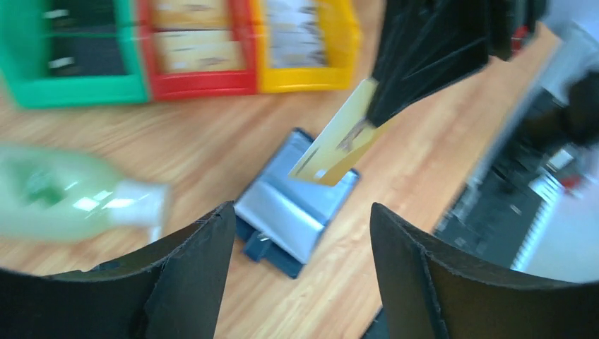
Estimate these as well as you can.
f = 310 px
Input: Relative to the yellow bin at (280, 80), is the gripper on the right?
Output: Yes.
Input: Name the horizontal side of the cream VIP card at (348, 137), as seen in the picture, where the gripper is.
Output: left
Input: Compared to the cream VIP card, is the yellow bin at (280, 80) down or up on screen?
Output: up
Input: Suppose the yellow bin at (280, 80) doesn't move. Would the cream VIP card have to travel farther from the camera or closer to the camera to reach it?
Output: farther
